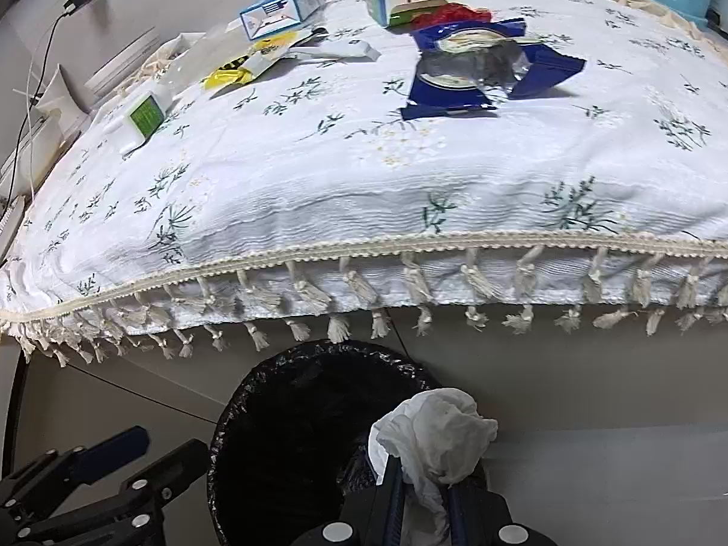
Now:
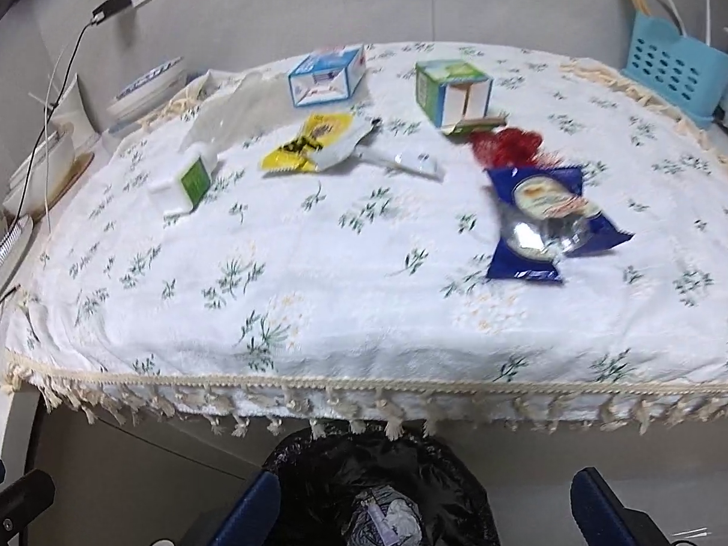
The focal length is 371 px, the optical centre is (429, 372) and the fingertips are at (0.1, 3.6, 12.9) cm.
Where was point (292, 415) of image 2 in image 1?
[226, 320]
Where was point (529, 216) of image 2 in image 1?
[450, 53]
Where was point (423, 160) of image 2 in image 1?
[354, 44]
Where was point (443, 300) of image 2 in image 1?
[343, 142]
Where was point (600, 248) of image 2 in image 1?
[548, 84]
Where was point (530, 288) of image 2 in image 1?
[451, 119]
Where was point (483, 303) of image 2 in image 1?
[390, 138]
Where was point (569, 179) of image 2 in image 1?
[509, 30]
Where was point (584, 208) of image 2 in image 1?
[519, 40]
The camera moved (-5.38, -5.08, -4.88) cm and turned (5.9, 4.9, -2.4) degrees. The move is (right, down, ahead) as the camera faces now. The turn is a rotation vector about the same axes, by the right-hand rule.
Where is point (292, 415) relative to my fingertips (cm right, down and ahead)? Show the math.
Same point in image 1: (226, 320)
Lens distortion: too large to triangulate
Depth by eye ≈ 26.0 cm
Right of the camera ≈ -10.1 cm
Down from the camera ≈ 3.2 cm
Offset = (right, down, depth) - fingertips = (-10.1, 3.2, 26.0) - (0.1, 3.6, 12.9) = (-10.2, -0.4, 13.1) cm
Between the fingers? no
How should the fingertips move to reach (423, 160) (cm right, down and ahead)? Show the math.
Same point in image 1: (354, 44)
Lens distortion: too large to triangulate
Depth by eye ≈ 23.9 cm
Right of the camera ≈ -0.4 cm
Down from the camera ≈ -15.4 cm
Offset = (right, down, depth) - fingertips = (-0.4, -15.4, 23.9) - (0.1, 3.6, 12.9) = (-0.5, -19.0, 11.0) cm
Between the fingers? no
